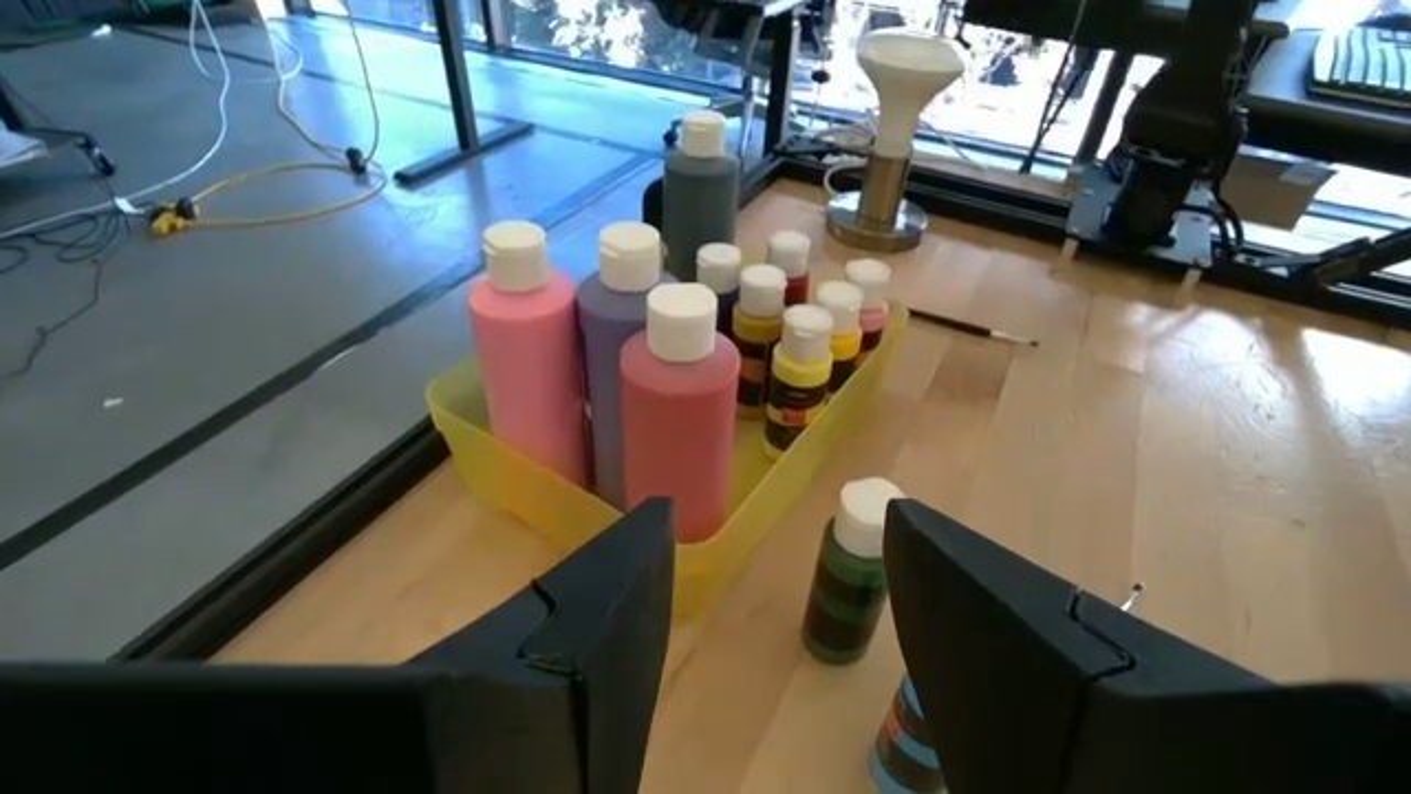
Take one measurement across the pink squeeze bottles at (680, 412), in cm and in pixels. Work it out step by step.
True span: about 4.7 cm
Edge pixels: (622, 412), (735, 412)
Span in pixels = 735 - 622 = 113 px
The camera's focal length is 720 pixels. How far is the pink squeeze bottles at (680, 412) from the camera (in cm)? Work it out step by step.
Depth = focal length * true span / span in pixels = 720 * 4.7 / 113 = 29.9 cm
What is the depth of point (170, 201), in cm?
241.9
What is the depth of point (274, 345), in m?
1.860
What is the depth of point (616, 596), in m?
0.072
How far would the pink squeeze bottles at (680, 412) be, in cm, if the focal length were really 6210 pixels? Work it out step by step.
Depth = focal length * true span / span in pixels = 6210 * 4.7 / 113 = 258.3 cm
